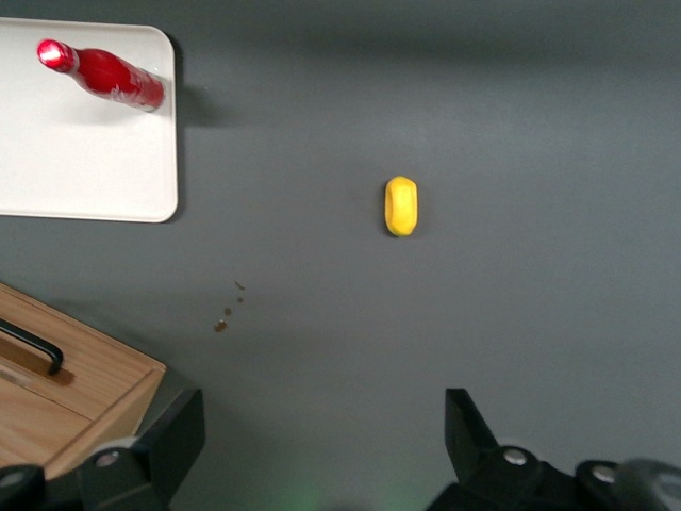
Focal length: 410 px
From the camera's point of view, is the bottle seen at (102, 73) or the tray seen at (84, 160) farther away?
The tray
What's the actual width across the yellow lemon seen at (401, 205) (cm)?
4.7cm
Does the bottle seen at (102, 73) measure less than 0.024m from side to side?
No
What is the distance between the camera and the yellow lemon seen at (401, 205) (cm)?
55.6cm
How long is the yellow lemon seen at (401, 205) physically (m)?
0.084m
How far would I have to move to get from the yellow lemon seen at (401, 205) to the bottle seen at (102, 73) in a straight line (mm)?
383mm
